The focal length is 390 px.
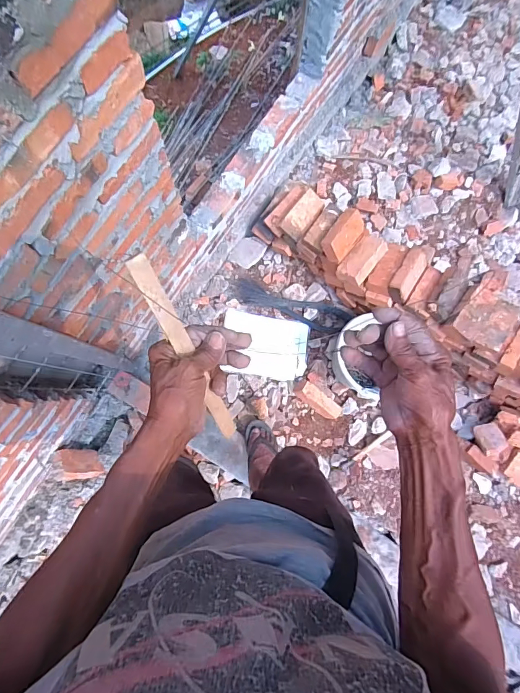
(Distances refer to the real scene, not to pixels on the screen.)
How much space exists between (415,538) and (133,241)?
724 millimetres

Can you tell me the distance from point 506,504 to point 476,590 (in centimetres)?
123.8

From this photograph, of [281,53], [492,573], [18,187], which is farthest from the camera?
[281,53]

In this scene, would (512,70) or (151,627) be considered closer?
(151,627)

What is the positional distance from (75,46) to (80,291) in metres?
0.41

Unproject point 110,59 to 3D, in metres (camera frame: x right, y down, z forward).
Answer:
(-0.183, -0.351, 0.480)

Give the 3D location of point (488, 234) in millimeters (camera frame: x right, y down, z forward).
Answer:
(855, -420, 1469)

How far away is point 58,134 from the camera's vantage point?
1.571ft

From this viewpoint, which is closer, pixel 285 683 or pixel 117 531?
pixel 285 683

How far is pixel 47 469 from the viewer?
46.82 inches

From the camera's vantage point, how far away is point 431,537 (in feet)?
1.20

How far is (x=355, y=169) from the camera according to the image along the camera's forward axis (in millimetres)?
1489

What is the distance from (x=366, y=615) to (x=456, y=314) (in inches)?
36.54

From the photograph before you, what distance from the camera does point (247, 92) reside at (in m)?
2.05

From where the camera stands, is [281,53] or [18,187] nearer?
[18,187]

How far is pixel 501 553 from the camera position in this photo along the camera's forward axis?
1323 mm

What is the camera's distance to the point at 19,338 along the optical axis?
0.61 meters

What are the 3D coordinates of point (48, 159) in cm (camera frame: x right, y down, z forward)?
(-26.2, -23.1, 48.7)

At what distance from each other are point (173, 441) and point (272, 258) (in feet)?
3.75

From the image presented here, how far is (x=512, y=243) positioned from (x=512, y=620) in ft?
4.24

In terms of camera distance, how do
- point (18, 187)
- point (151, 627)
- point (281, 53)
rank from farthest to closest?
point (281, 53)
point (18, 187)
point (151, 627)

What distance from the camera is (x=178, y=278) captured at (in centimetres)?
122.8

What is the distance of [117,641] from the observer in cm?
23.7
